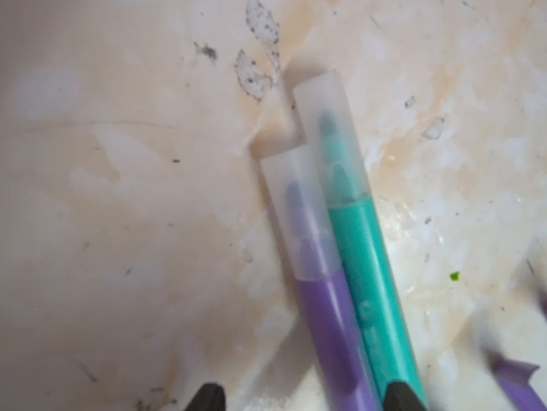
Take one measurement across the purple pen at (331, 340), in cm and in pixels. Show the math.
Actual span ≈ 1.5 cm
Edge pixels: (313, 345), (361, 332)
Span in pixels = √((361 − 313)² + (345 − 332)²) = 50 px
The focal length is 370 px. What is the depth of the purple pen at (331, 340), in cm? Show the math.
Depth = focal length × actual span / span in pixels = 370 × 1.5 / 50 = 11.1 cm
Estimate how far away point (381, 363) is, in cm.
11.3
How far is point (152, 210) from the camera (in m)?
0.105
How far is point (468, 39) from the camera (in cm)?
13.1
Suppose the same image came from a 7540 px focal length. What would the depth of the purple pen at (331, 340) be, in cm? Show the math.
Depth = focal length × actual span / span in pixels = 7540 × 1.5 / 50 = 226.2 cm
